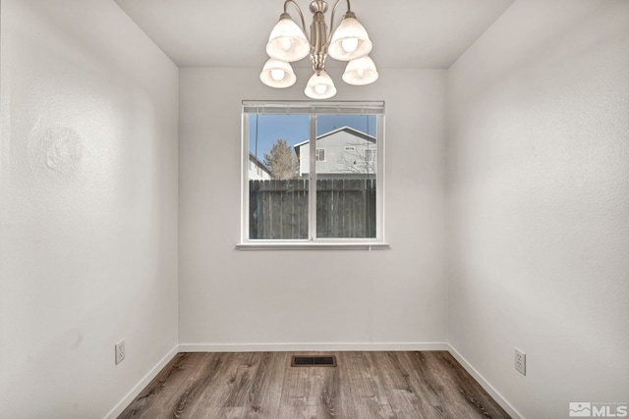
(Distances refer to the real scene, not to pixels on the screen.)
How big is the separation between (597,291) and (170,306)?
2.79 meters

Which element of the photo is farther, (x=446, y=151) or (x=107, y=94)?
(x=446, y=151)

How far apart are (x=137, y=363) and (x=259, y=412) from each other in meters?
0.92

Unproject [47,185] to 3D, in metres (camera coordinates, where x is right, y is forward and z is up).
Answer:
(-1.20, 1.48, 0.11)

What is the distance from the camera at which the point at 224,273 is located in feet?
9.45

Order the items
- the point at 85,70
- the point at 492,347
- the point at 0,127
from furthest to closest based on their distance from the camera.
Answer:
the point at 492,347
the point at 85,70
the point at 0,127

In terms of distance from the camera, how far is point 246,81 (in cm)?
288

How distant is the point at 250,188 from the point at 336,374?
66.7 inches

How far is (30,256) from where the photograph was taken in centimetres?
140

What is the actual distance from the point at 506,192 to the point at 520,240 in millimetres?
310

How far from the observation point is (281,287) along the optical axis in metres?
2.89

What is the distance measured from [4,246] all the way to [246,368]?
71.7 inches

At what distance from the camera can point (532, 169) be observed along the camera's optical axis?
71.0 inches

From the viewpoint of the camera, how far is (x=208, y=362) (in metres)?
2.67

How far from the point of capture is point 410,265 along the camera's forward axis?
9.53 ft

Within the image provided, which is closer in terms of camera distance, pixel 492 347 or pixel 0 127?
pixel 0 127

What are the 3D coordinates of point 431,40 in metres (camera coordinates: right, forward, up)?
(0.87, 2.43, 1.25)

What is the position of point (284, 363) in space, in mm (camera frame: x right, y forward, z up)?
(-240, 2641, -1235)

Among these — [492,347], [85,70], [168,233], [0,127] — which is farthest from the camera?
[168,233]

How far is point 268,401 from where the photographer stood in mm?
2117

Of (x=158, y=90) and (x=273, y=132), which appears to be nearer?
(x=158, y=90)

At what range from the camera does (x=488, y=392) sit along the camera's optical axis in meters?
2.21

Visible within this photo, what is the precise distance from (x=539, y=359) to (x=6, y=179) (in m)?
2.62
